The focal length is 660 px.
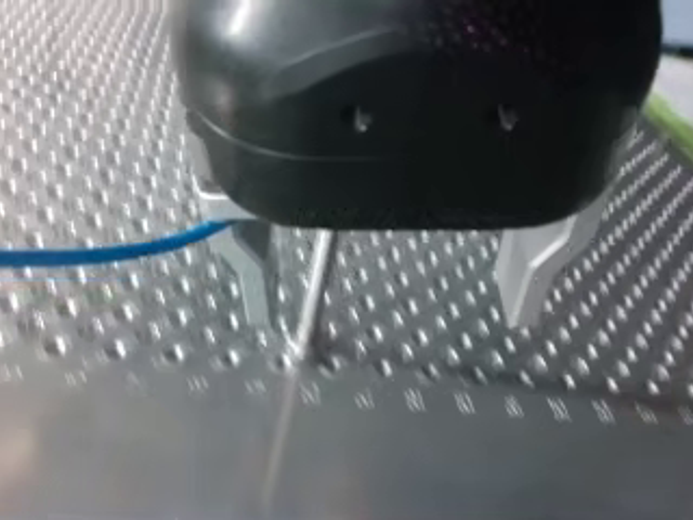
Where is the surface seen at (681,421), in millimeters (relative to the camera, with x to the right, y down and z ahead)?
(137, 66, 269)

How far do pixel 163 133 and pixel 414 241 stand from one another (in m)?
0.158

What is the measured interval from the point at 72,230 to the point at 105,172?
0.177 ft

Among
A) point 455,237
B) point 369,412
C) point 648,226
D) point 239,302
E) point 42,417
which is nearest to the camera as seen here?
point 42,417

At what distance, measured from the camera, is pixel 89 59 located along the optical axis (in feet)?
1.443

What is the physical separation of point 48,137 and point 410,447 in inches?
9.82

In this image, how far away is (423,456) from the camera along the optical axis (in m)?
0.225

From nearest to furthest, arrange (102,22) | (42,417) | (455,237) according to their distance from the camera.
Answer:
(42,417) → (455,237) → (102,22)

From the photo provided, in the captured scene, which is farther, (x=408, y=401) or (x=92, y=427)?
(x=408, y=401)

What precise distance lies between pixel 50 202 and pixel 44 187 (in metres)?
0.014

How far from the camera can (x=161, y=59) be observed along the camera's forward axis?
18.37 inches

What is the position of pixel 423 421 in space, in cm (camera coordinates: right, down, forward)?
(2.8, 5.9, 23.8)

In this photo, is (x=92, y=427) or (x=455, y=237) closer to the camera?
(x=92, y=427)

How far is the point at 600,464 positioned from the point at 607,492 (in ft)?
0.041

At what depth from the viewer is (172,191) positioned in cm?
33.0

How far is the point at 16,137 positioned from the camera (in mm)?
339

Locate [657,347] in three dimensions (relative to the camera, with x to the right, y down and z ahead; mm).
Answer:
(145, 41, 309)

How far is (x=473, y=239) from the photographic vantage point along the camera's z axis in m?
0.354

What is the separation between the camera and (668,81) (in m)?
0.756

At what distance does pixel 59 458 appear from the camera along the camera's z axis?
0.194m

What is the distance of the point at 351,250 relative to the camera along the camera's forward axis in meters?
0.322

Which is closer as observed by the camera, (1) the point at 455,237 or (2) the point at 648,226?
(1) the point at 455,237

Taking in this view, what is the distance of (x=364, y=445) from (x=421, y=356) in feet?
0.185
